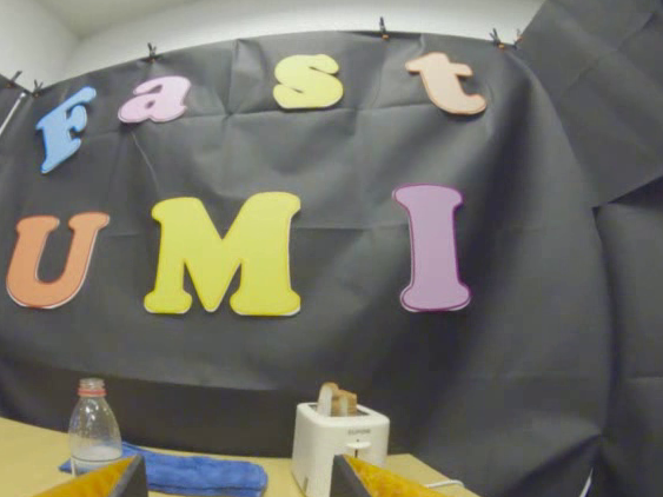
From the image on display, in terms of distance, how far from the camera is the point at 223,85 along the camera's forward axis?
3.372 feet

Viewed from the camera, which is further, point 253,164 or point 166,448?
point 253,164

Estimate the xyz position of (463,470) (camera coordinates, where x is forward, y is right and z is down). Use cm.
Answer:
(69.6, 32.9, 51.8)

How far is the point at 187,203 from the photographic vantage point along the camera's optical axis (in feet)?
2.920

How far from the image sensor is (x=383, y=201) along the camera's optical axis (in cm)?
88.6

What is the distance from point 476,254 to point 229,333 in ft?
1.901

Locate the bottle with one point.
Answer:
[94, 428]

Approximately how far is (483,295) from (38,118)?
141.9 centimetres

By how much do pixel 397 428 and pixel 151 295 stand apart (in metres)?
0.645

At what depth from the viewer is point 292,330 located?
0.790m

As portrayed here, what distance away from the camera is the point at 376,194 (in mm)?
893

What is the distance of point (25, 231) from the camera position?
2.603ft

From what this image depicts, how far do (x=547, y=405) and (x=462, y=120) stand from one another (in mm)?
794

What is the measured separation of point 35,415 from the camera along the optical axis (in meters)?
0.650

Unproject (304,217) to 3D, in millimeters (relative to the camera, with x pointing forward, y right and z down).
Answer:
(877, -58, -81)

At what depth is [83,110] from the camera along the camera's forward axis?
986 millimetres
